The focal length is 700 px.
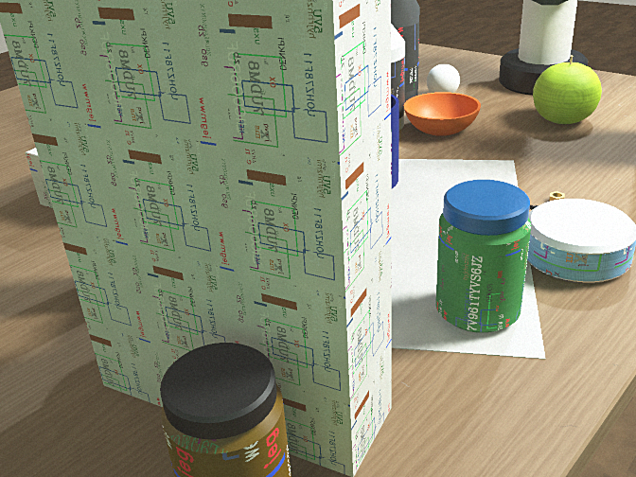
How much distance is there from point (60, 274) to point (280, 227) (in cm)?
35.3

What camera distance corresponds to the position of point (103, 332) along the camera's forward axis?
0.459m

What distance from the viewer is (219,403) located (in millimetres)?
337

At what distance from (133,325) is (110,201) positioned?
0.090 m

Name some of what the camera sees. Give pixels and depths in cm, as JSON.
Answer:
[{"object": "jar", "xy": [224, 414], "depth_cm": 33.1}, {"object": "bowl", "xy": [442, 110], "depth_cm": 86.9}, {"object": "can", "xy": [581, 240], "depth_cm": 55.6}]

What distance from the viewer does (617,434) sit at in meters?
1.628

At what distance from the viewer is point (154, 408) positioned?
18.56 inches

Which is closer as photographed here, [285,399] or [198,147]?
[198,147]

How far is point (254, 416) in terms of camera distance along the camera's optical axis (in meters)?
0.337

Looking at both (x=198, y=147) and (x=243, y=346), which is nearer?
(x=198, y=147)

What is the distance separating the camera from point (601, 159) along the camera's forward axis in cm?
75.5

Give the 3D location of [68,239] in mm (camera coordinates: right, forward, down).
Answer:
(-154, 425, 1)

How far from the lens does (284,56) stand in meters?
0.294

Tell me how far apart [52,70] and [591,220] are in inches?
16.91

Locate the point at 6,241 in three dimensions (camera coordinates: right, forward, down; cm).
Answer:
(-30.8, 67.7, 0.3)

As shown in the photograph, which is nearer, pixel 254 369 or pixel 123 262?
pixel 254 369

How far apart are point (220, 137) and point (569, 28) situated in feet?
2.330

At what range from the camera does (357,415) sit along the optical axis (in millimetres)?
398
